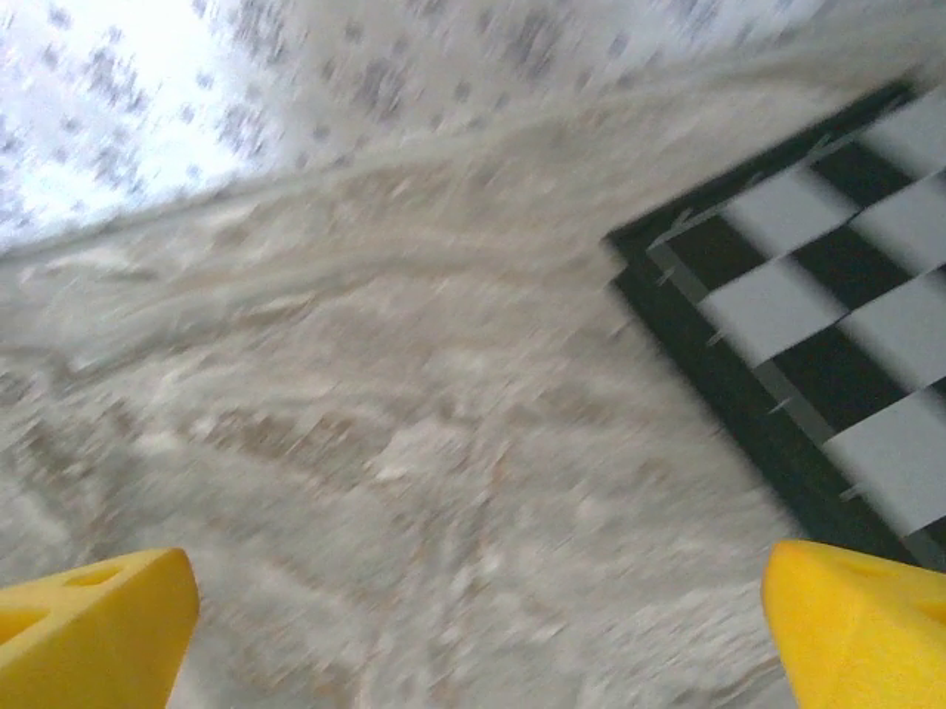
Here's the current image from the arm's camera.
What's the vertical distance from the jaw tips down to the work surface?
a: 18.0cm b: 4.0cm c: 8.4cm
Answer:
a
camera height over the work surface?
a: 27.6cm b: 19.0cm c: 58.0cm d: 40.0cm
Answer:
a
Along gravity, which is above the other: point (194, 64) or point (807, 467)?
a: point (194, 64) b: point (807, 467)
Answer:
a
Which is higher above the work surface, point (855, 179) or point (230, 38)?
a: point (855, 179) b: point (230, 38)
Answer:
b
